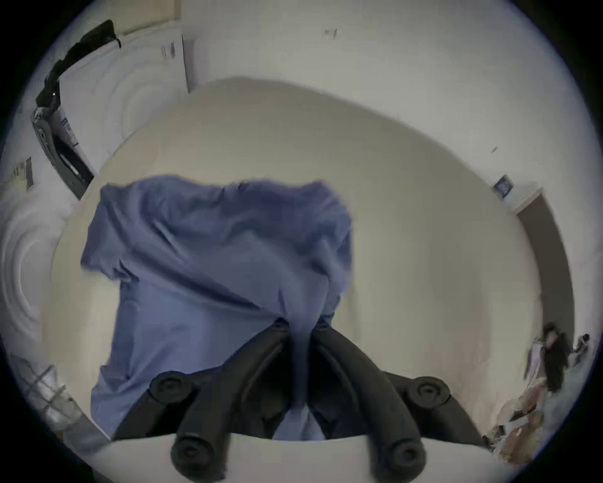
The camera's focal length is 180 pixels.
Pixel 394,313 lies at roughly 203 mm from the camera.
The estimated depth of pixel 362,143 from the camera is 375 mm.
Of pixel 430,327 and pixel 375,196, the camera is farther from pixel 375,196.
